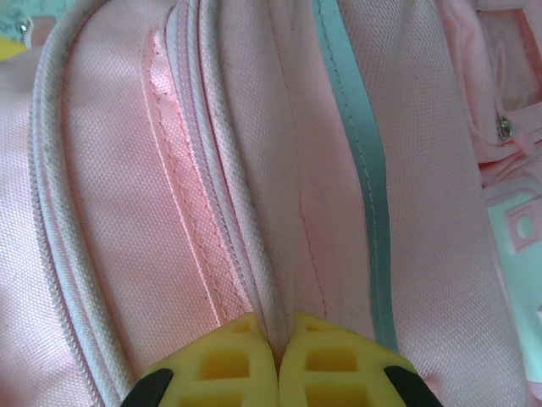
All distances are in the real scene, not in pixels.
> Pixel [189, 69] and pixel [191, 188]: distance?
3.1 cm.
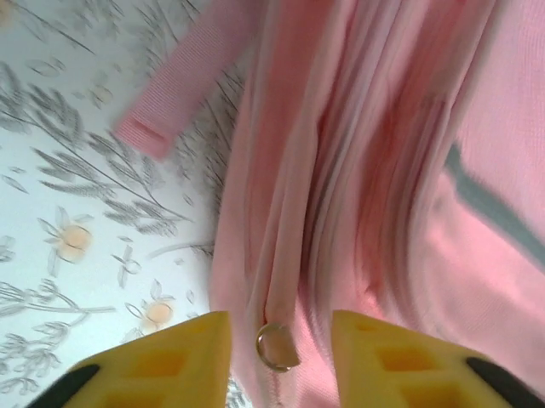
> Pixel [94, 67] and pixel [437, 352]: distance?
16.8 cm.
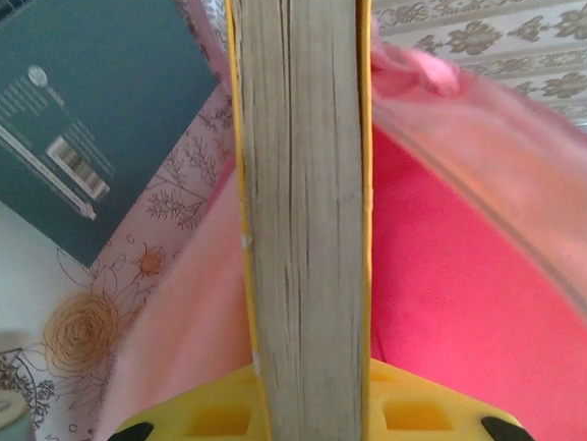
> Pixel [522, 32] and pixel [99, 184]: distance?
57.0 cm.
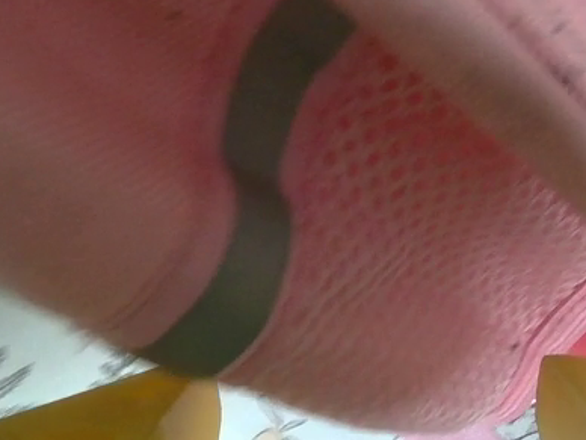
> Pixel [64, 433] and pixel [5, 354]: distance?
5.4 cm.
